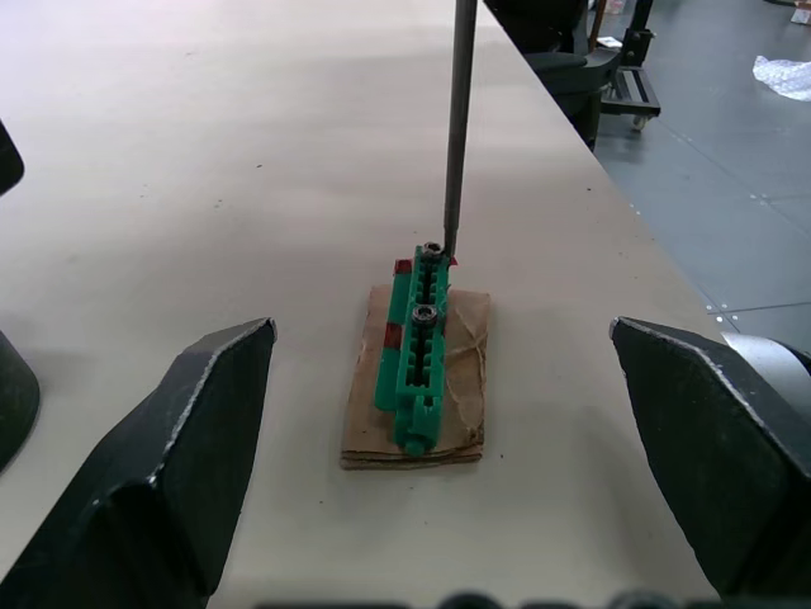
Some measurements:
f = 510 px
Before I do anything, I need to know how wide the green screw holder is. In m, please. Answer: 0.013
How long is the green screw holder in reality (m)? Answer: 0.045
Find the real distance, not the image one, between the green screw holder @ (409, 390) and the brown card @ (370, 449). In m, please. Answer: 0.014
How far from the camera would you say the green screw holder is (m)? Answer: 0.092
